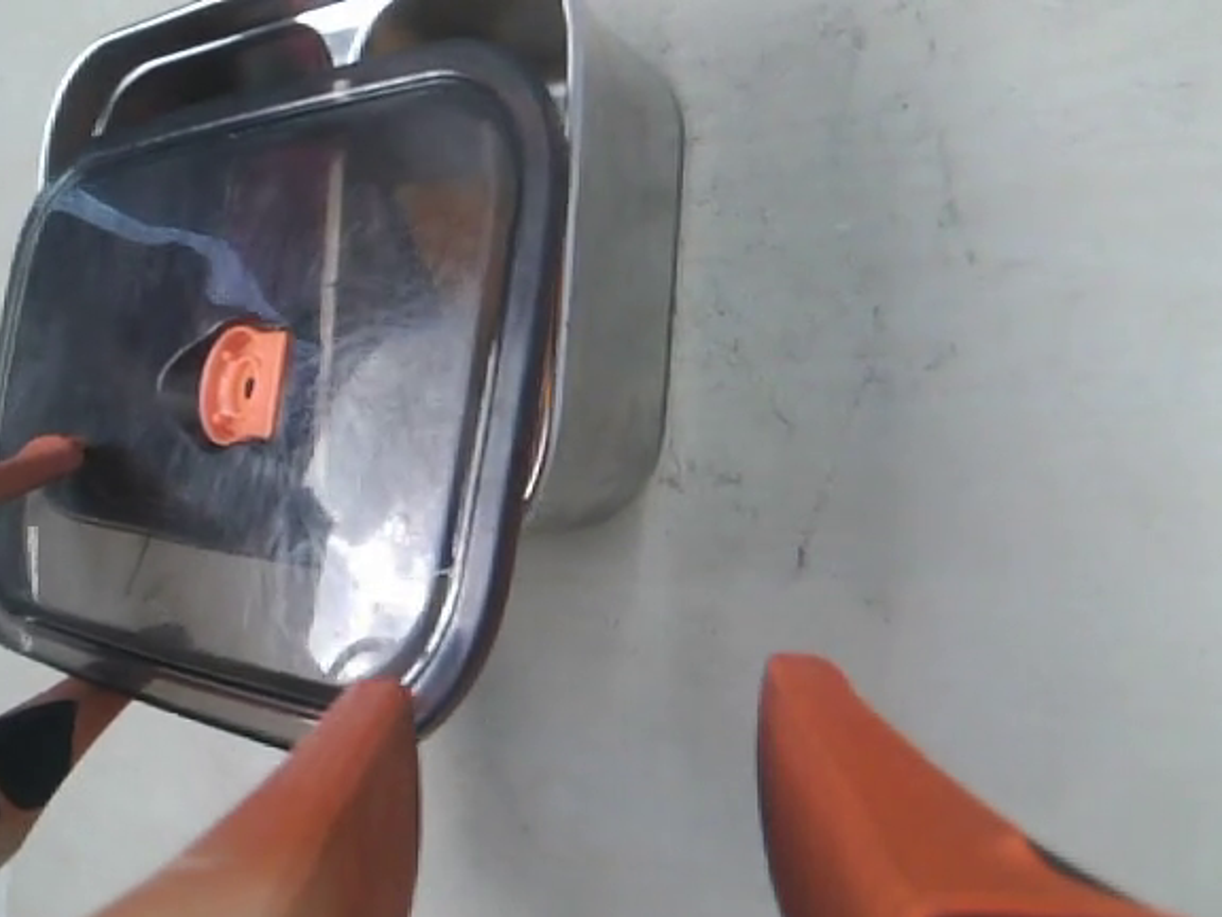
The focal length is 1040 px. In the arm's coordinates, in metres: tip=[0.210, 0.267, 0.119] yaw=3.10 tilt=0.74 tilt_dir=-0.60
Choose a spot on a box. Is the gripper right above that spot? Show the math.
Box: at (616, 274)
Spot straight below the gripper: (960, 632)
Error right in the picture ≈ -0.072 m
Error up in the picture ≈ 0.080 m
Picture right, in the arm's axes = (cos(yaw), sin(yaw)) = (cos(3.10), sin(3.10)) = (-0.999, 0.042)
Picture up, in the arm's axes = (-sin(yaw), cos(yaw)) = (-0.042, -0.999)
Move = error right × picture right + error up × picture up = -0.072 × (-0.999, 0.042) + 0.080 × (-0.042, -0.999) = (0.069, -0.083) m
Goal = tip + move = (0.210, 0.267) + (0.069, -0.083) = (0.279, 0.184) m
Distance to move = √(0.069² + (-0.083)²) = 0.108 m
Lined up (within 0.02 m)? 0.108 ≥ 0.02, so no
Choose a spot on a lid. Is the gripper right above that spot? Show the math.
Lid: at (332, 321)
Spot straight below the gripper: (960, 632)
Error right in the picture ≈ -0.114 m
Error up in the picture ≈ 0.065 m
Picture right, in the arm's axes = (cos(yaw), sin(yaw)) = (cos(3.10), sin(3.10)) = (-0.999, 0.042)
Picture up, in the arm's axes = (-sin(yaw), cos(yaw)) = (-0.042, -0.999)
Move = error right × picture right + error up × picture up = -0.114 × (-0.999, 0.042) + 0.065 × (-0.042, -0.999) = (0.111, -0.070) m
Goal = tip + move = (0.210, 0.267) + (0.111, -0.070) = (0.321, 0.197) m
Distance to move = √(0.111² + (-0.070)²) = 0.131 m
Lined up (within 0.02 m)? 0.131 ≥ 0.02, so no
